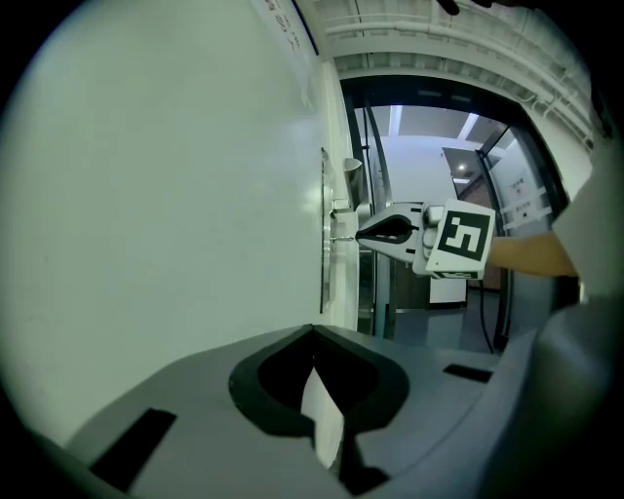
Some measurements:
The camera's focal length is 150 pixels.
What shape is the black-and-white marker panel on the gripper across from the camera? Roughly square
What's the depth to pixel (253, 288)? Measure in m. 0.11
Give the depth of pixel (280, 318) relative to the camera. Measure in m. 0.14
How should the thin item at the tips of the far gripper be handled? Grip it gently and keep it straight
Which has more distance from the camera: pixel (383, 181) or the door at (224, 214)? pixel (383, 181)
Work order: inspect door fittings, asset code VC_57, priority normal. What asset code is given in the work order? VC_57
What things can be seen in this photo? A large pale surface with metal fittings, two grippers, a person's arm, a black-and-white marker, and a dark-framed doorway with glass.
